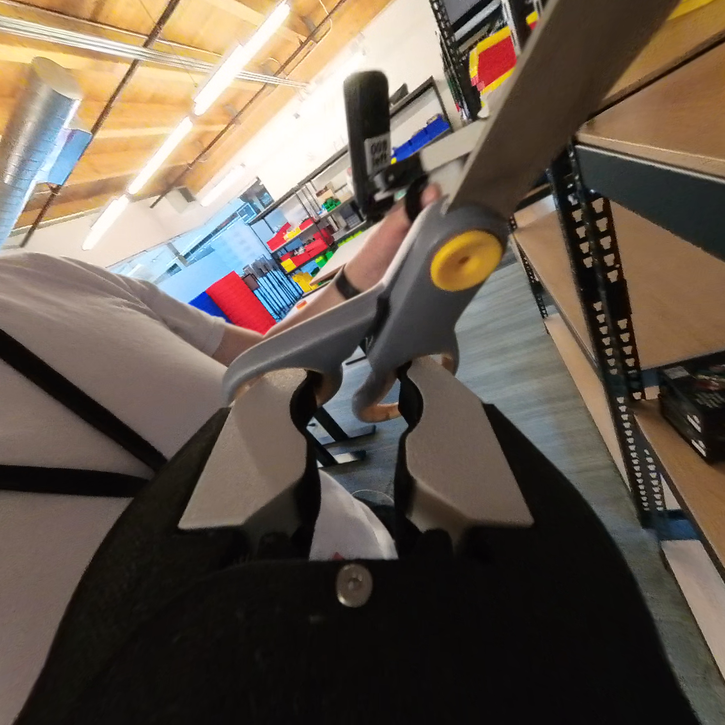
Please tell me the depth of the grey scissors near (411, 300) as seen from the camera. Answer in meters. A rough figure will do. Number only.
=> 0.10
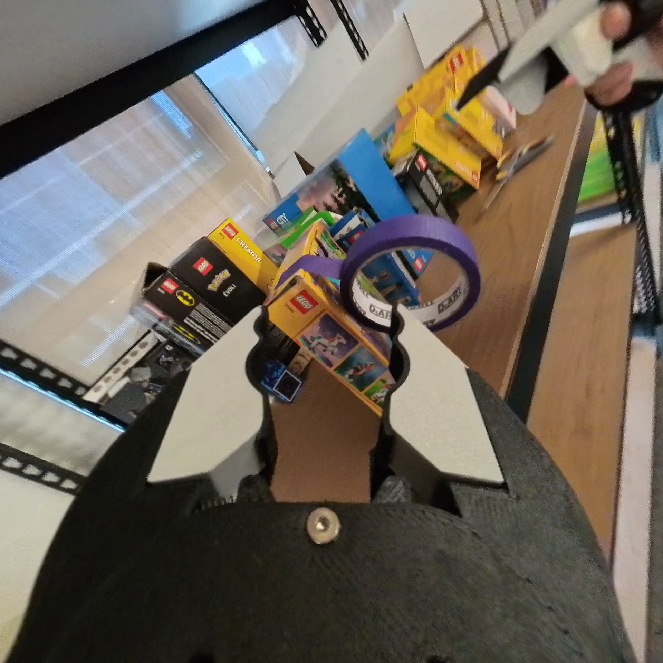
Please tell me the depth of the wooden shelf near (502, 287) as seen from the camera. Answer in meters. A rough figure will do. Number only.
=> 0.33
